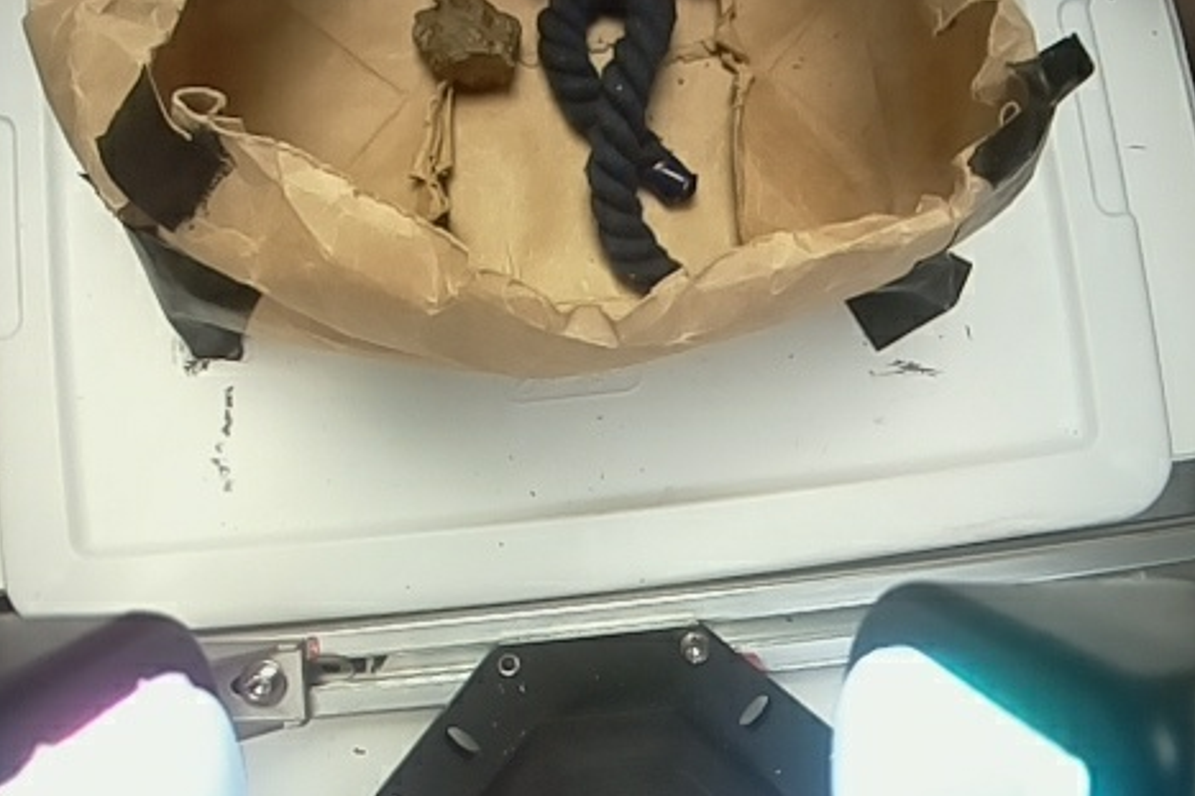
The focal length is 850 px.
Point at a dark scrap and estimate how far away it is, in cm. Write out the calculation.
Position in the image: (469, 42)
Endpoints: (434, 6), (509, 80)
Apparent size = √((509 − 434)² + (80 − 6)²) = 105 px
Physical size ≈ 3.4 cm
Distance from the camera = focal length × physical size ÷ apparent size = 850 × 3.4 ÷ 105 = 27.5 cm
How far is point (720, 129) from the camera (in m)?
0.292
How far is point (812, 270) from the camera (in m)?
0.162
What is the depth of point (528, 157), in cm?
29.3
